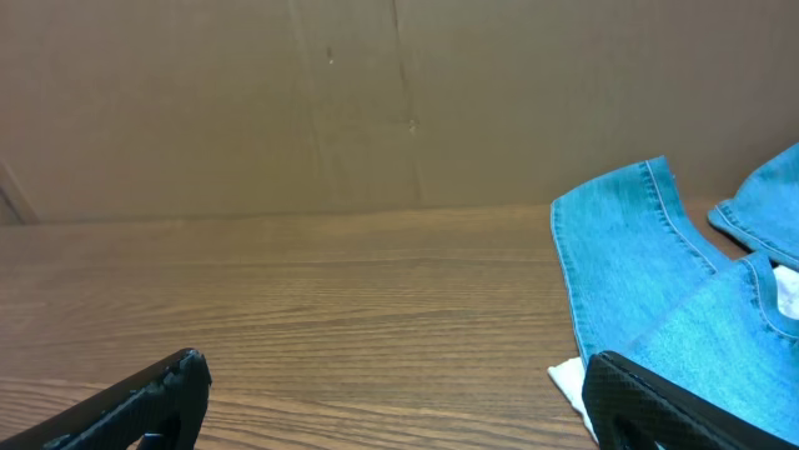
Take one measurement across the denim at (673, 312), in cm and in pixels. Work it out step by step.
Actual size ≈ 16.3 cm
Edges: (575, 335), (775, 289)
Apparent size = sqrt((775 - 575)^2 + (335 - 289)^2) = 205 px
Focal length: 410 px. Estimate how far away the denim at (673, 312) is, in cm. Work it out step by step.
Distance from the camera = focal length * actual size / apparent size = 410 * 16.3 / 205 = 32.6 cm
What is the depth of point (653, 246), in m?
0.45
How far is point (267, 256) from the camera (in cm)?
56.3
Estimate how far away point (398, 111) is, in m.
0.59
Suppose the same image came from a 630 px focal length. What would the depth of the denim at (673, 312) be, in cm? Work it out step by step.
Distance from the camera = focal length * actual size / apparent size = 630 * 16.3 / 205 = 50.1 cm
